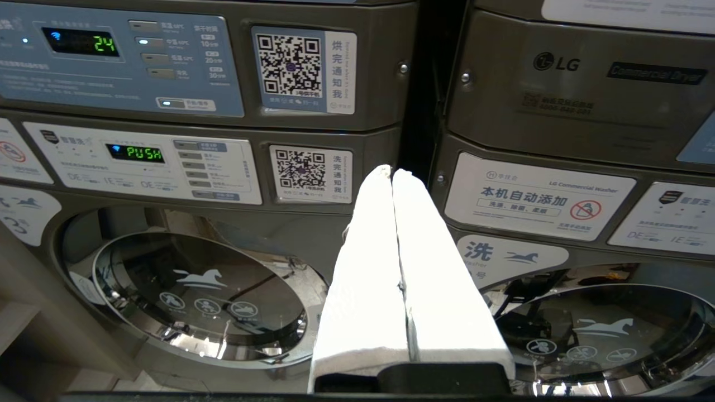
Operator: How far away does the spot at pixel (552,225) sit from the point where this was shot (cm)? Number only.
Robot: 46.3
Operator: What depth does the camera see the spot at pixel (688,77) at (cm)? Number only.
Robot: 31.8
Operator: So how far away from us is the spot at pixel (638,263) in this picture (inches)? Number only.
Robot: 20.0
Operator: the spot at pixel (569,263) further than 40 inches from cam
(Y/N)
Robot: N
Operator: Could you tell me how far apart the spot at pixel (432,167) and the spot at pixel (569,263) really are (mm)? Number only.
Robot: 239
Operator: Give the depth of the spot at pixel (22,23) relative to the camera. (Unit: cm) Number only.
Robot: 35.3
